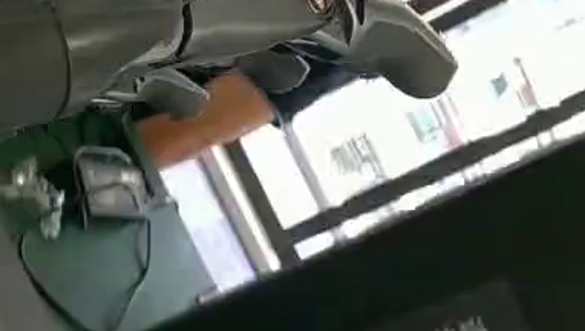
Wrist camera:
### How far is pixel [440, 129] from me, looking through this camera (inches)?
113.9 inches.

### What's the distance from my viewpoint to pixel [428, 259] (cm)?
The depth is 34.9 centimeters.

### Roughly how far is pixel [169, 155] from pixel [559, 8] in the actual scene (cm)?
roughly 232.4 centimeters

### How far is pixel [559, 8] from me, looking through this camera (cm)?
About 272.3 centimeters from the camera.

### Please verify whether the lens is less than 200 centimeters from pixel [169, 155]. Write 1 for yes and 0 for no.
1

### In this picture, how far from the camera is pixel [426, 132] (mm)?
Maybe 2911 millimeters.

